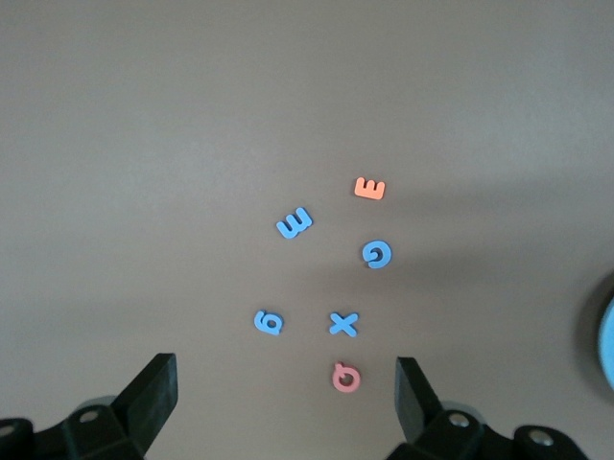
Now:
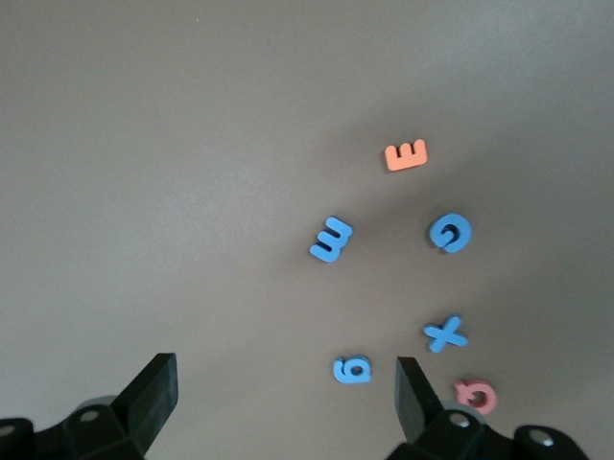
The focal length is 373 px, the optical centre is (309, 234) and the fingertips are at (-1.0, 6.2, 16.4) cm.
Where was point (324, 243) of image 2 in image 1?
[288, 223]
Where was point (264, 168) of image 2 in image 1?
[270, 153]
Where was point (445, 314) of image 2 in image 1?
[349, 310]
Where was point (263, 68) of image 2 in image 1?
[300, 87]
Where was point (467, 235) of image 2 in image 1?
[387, 260]
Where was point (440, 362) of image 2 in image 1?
[332, 343]
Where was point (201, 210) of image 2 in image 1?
[213, 162]
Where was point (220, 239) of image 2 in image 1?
[217, 188]
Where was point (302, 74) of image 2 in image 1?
[325, 103]
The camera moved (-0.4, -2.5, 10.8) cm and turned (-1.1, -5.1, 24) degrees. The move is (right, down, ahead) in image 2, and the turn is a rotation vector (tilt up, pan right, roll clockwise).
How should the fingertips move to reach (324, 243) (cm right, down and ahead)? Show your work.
Same point in image 1: (288, 223)
Lens distortion: small
Corrected for the turn = (288, 223) rotated by (1.1, 5.1, -24) degrees = (316, 219)
Parallax in y = 219 - 243 = -24 px
Pixels from centre = 219 - 234 = -15 px
Depth = (focal length · move down - pixels from centre · move ahead) / parallax = (373 · (-2.5) - (-15) · 10.8) / (-24) = (-932.5 - (-162)) / (-24) = -770.5 / (-24) = 32.1 cm
Right of the camera = (x - centre x) · depth / focal length = (324 - 309) · 32.1 / 373 = 1.3 cm
Down from the camera = (y - centre y) · depth / focal length = (243 - 234) · 32.1 / 373 = 0.8 cm
From the fingertips = (right, down, depth) - fingertips = (1.3, 0.8, 32.1) - (-1.0, 6.2, 16.4) = (2.3, -5.4, 15.7) cm
Between the fingers? no
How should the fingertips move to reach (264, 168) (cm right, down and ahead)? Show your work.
Same point in image 1: (270, 153)
Lens distortion: small
Corrected for the turn = (270, 153) rotated by (1.1, 5.1, -24) degrees = (271, 162)
Parallax in x = 271 - 264 = 7 px, too small to triangulate
Estimated depth ≈ 31.9 cm
Right of the camera = (x - centre x) · depth / focal length = (264 - 309) · 31.9 / 373 = -3.8 cm
Down from the camera = (y - centre y) · depth / focal length = (168 - 234) · 31.9 / 373 = -5.6 cm
From the fingertips = (right, down, depth) - fingertips = (-3.8, -5.6, 31.9) - (-1.0, 6.2, 16.4) = (-2.8, -11.8, 15.5) cm
Between the fingers? no
